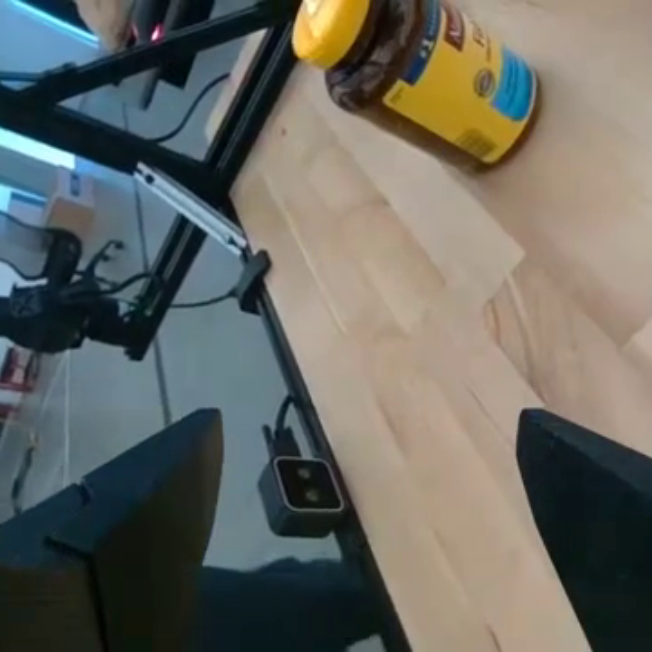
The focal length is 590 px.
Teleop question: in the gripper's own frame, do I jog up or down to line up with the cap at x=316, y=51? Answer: up
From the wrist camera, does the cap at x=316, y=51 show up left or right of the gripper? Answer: left
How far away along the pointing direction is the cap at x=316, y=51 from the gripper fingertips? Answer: about 22.3 cm
